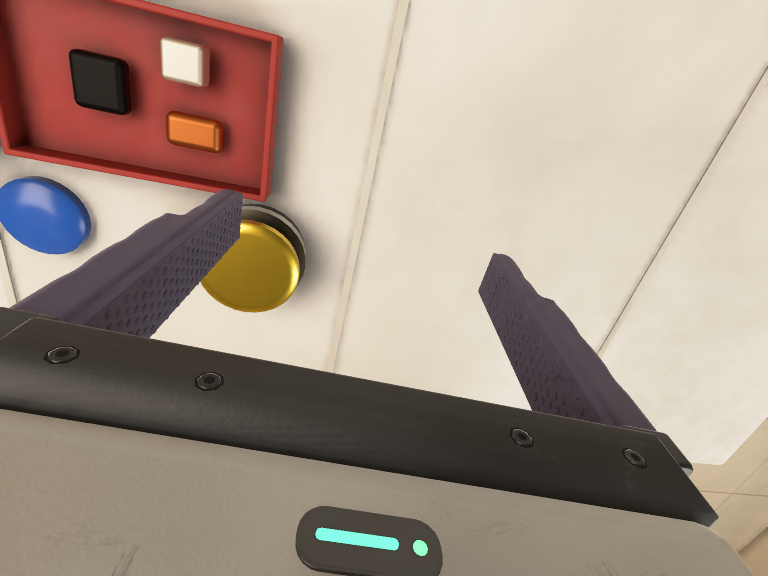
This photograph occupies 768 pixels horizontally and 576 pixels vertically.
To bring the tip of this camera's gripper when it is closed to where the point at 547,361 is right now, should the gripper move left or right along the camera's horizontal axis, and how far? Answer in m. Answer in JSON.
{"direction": "right", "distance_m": 0.065}

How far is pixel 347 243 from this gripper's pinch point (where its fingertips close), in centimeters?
22.6

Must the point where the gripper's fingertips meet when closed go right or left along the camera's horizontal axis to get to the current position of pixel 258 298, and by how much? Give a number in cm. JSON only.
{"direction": "left", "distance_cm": 11.6}

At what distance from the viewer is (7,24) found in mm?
310

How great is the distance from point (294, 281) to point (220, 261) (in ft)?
0.229

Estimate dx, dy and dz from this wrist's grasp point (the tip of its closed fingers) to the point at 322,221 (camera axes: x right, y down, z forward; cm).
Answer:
(-5.6, -4.7, 20.8)

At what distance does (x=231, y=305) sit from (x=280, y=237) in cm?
8.9

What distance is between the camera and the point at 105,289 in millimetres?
101

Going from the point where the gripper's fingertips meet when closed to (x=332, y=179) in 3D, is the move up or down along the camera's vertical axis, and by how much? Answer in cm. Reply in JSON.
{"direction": "up", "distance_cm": 8.5}

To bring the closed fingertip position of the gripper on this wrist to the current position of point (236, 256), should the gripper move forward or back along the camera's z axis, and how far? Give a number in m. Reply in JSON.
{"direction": "forward", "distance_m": 0.163}

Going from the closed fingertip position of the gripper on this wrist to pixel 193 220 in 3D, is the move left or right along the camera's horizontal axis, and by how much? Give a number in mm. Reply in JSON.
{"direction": "left", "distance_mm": 64}

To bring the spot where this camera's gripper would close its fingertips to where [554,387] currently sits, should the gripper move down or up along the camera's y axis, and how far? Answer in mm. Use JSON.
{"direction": "down", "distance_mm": 55}

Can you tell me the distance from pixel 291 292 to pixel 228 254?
6.8 centimetres

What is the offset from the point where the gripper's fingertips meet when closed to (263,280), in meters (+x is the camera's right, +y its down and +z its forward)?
(-0.108, 0.015, 0.178)

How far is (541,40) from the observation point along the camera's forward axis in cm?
35.0

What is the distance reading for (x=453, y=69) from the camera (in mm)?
356

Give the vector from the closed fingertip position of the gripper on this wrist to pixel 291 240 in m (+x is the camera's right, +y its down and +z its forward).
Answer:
(-0.084, -0.025, 0.191)

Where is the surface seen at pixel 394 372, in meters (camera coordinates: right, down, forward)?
(0.014, 0.111, 0.524)

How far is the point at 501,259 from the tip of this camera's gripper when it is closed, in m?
0.068

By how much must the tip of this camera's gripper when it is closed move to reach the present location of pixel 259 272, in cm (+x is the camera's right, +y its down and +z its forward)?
(-11.0, 0.7, 17.3)
